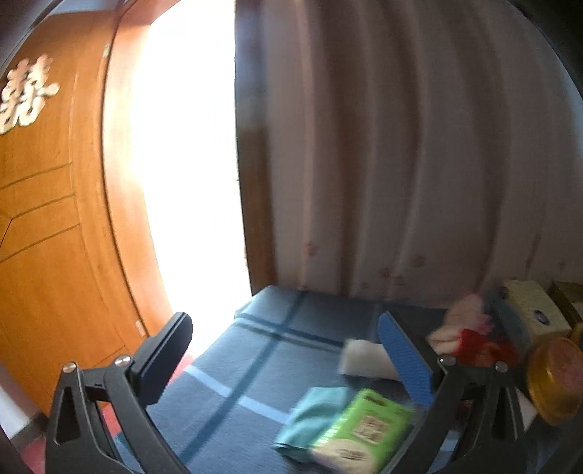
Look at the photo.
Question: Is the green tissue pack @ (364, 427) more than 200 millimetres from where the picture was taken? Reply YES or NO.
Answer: NO

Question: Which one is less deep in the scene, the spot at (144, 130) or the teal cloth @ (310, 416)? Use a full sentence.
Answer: Out of the spot at (144, 130) and the teal cloth @ (310, 416), closest to the camera is the teal cloth @ (310, 416).

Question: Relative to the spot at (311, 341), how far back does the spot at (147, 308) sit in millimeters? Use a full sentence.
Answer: Compared with the spot at (311, 341), the spot at (147, 308) is farther from the lens by 706 millimetres.

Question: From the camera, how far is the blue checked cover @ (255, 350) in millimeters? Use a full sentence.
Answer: The distance between the lens and the blue checked cover @ (255, 350) is 219 millimetres.

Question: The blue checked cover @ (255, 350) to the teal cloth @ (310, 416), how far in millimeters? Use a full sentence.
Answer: The 3D distance between the blue checked cover @ (255, 350) and the teal cloth @ (310, 416) comes to 100 millimetres.

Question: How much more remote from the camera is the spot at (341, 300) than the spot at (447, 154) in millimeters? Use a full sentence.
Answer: The range offset of the spot at (341, 300) beyond the spot at (447, 154) is 124 millimetres.

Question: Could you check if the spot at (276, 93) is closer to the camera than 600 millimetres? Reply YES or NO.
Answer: YES

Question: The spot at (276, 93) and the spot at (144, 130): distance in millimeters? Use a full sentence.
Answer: The straight-line distance between the spot at (276, 93) and the spot at (144, 130) is 894 millimetres.

